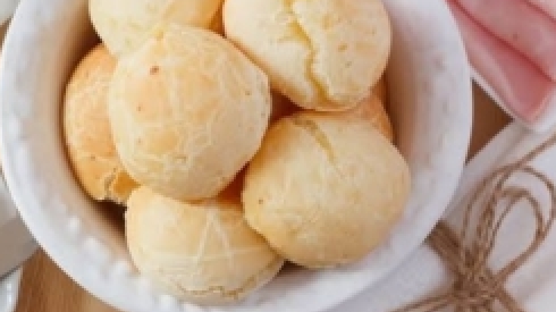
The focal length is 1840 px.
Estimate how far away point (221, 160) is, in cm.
58.4
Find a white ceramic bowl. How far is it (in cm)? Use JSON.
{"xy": [70, 34], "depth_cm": 64.8}
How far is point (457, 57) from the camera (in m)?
0.63
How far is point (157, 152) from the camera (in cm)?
58.3
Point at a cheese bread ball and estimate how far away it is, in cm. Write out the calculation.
Location: (187, 111)
Opposite edges: (178, 197), (194, 27)
Size in pixels = sqrt((194 - 178)^2 + (197 - 27)^2) = 171 px
Physical size: about 5.4 cm
Depth = focal length * physical size / size in pixels = 1840 * 5.4 / 171 = 58.1 cm
